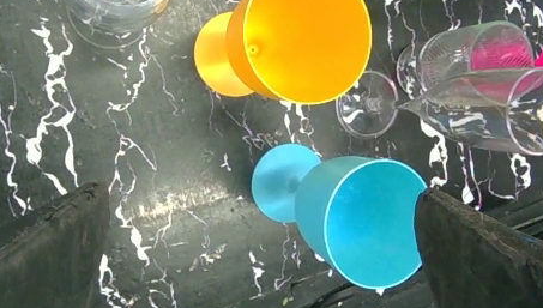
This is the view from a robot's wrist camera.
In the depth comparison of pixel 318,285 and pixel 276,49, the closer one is pixel 276,49.
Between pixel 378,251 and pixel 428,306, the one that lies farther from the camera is pixel 428,306.
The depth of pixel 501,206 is 577 mm.
